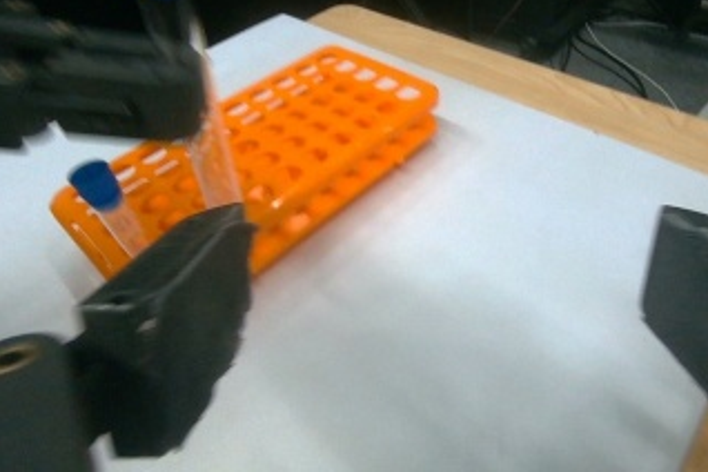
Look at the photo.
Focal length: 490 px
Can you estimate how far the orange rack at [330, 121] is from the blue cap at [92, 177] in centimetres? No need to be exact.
16
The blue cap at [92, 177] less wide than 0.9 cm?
No
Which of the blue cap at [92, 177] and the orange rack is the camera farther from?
orange rack
